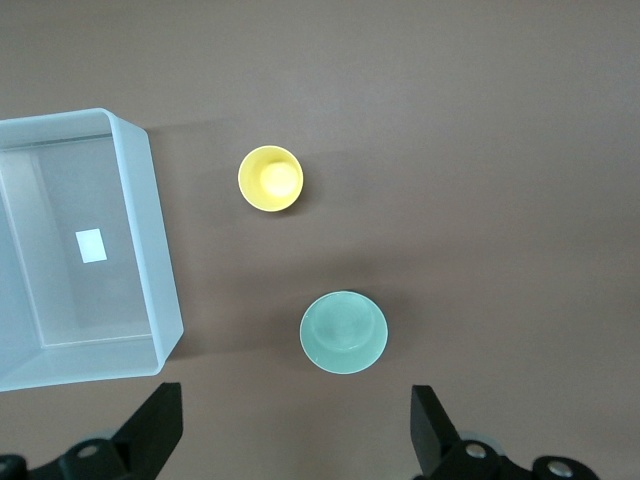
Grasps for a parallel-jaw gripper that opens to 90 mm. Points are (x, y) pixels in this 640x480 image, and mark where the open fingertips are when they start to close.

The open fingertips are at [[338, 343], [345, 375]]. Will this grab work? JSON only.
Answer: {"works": true}

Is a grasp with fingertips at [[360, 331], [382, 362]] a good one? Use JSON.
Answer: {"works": true}

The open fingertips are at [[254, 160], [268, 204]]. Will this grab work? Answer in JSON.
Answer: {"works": false, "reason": "too_narrow"}

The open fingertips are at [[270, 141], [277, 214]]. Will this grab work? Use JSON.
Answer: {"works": true}

